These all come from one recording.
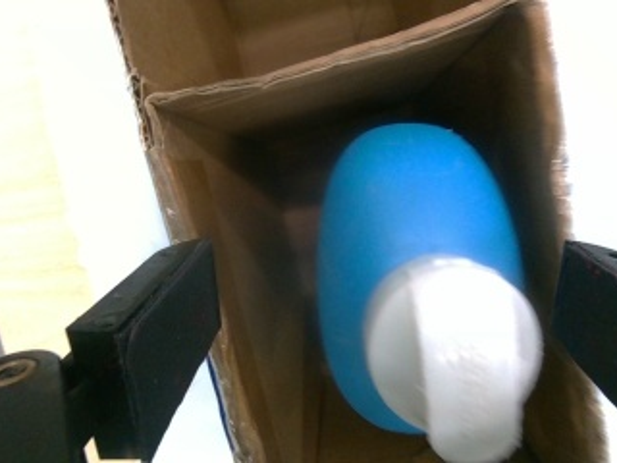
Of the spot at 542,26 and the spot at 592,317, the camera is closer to the spot at 592,317.
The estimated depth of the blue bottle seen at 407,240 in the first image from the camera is 0.10 metres.
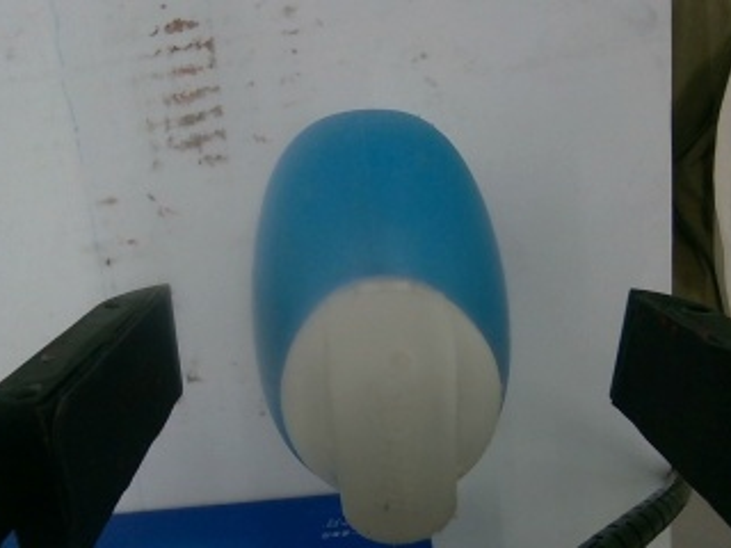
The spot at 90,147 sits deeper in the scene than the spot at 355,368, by 0.18 metres.
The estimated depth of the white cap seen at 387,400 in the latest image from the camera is 0.06 metres.
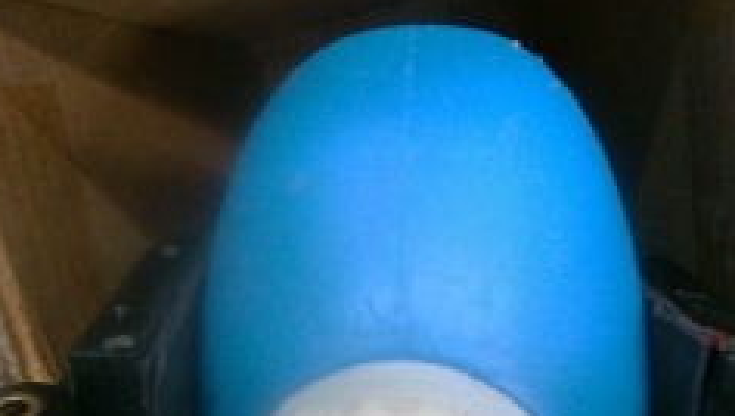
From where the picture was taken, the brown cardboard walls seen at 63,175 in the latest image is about 0.10 metres away.
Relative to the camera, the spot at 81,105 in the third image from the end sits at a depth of 0.28 metres.
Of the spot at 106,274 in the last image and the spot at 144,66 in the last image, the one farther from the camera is the spot at 144,66 in the last image.
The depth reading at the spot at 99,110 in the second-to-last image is 0.24 metres.
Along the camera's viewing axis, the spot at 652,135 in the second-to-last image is 0.25 metres out.
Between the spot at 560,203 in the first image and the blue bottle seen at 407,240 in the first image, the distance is 0.04 metres.
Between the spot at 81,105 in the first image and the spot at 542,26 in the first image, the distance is 0.27 metres.
